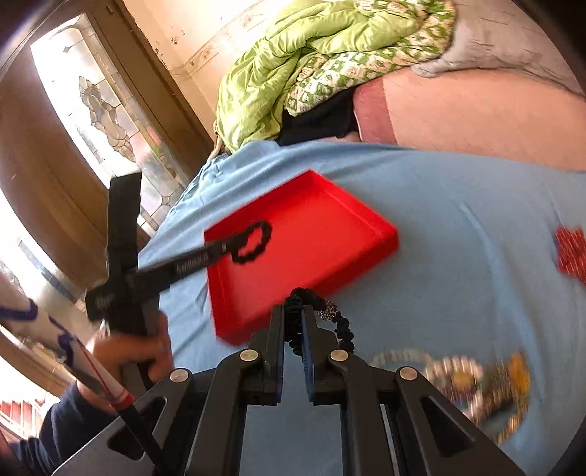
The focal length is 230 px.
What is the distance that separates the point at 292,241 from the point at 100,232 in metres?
0.908

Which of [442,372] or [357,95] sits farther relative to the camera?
[357,95]

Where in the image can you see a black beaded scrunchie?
(331, 314)

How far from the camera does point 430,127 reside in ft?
1.149

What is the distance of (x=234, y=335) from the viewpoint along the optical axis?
228 millimetres

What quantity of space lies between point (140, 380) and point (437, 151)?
0.575m

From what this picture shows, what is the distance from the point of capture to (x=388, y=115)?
39.5 cm

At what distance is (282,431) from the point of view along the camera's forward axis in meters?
0.158

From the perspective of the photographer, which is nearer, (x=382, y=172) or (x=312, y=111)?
(x=382, y=172)

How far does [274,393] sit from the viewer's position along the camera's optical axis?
66mm

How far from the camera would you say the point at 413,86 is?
1.052 ft

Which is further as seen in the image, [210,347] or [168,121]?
[168,121]

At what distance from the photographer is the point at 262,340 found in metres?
0.090

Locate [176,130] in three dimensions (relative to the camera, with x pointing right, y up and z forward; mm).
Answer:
(-564, 611, 906)

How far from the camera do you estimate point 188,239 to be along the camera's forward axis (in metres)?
0.455

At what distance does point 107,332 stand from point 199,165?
1.126 meters

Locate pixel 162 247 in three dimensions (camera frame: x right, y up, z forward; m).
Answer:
(-0.308, 0.013, 0.488)

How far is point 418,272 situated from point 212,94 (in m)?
1.210
